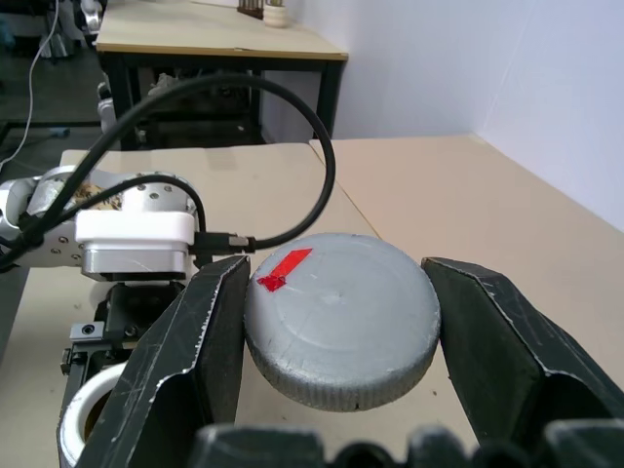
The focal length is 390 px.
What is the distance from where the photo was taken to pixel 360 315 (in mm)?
83

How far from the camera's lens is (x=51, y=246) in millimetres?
248

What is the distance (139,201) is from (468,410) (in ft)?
0.698

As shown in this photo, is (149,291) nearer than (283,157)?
Yes

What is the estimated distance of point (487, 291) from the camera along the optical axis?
0.236 ft

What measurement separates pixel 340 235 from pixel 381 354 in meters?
0.036

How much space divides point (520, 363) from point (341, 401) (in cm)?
3.2

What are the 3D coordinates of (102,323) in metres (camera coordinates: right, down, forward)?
(-0.124, 0.054, 0.233)

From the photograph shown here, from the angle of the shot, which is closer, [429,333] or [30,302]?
[429,333]

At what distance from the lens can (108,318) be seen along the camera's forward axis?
23.0 centimetres

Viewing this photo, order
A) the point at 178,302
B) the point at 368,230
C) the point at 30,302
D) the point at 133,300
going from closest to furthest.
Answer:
the point at 178,302, the point at 133,300, the point at 30,302, the point at 368,230

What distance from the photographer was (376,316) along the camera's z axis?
83 mm

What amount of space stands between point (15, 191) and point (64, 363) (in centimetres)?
11.5

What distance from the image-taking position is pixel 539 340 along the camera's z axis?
0.062m

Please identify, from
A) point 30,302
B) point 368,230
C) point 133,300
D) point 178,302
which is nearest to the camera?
point 178,302

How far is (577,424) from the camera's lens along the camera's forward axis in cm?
5.4

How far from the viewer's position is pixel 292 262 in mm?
97

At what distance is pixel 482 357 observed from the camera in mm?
72

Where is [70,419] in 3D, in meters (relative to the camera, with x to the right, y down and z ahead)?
(-0.094, 0.074, 0.153)

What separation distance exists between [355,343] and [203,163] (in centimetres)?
55.9

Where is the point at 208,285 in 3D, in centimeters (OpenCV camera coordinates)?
(-1.9, 1.0, 7.5)

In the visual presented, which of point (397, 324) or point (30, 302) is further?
point (30, 302)

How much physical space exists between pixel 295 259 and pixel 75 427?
12.4 cm
